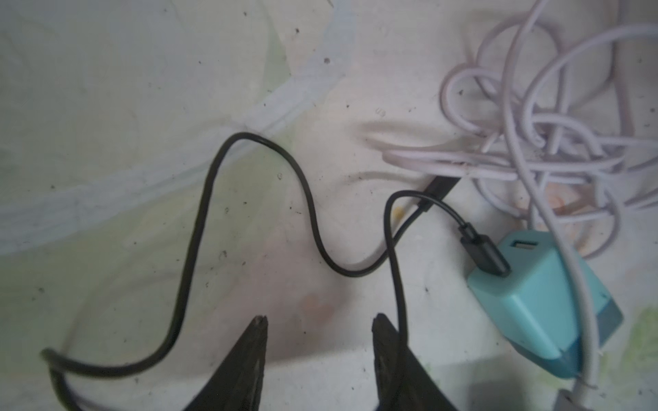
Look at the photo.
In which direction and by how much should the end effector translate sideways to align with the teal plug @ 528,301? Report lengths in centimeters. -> Right: 8.8 cm
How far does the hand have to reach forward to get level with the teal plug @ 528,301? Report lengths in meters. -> Approx. 0.007 m
